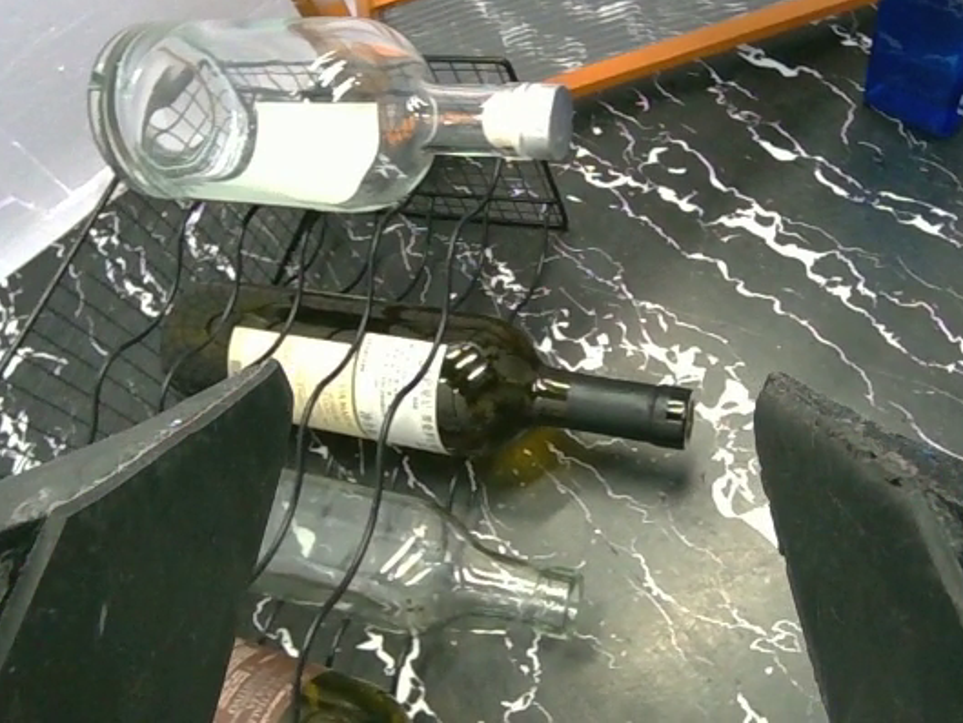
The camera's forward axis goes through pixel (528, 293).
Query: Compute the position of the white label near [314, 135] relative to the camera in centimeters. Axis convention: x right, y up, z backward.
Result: (-10.2, 7.5, -37.6)
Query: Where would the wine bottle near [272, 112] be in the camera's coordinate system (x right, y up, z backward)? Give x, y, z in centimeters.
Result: (-12.7, 9.0, -38.9)
